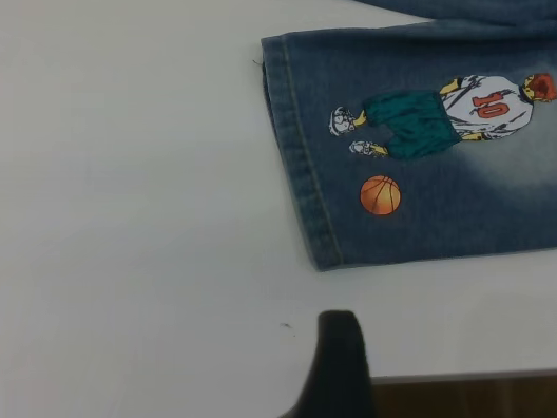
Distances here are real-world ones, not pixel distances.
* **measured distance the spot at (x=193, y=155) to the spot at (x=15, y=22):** 8 inches.
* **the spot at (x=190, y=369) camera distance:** 15 inches.
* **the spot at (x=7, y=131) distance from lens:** 18 inches.
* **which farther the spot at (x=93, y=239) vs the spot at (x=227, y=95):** The spot at (x=227, y=95).
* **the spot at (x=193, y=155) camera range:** 18 inches.
